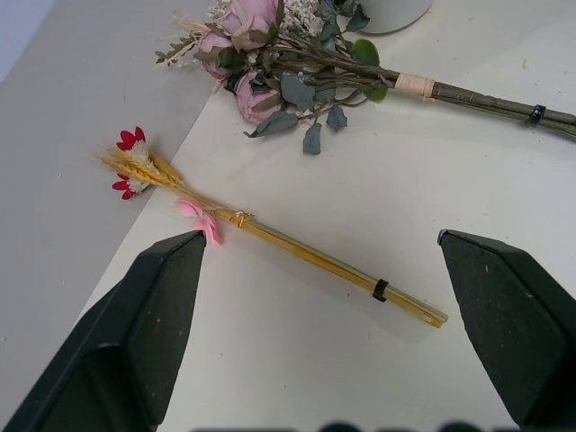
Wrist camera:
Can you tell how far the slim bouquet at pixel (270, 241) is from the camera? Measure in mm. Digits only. 258
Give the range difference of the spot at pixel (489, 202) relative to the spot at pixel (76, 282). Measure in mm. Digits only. -115
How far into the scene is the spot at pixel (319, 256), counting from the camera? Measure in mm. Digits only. 241
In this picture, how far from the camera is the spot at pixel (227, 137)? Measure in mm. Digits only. 310
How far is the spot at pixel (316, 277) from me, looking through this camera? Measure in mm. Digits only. 241
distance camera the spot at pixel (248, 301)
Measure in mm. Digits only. 255
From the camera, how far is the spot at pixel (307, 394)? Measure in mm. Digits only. 219
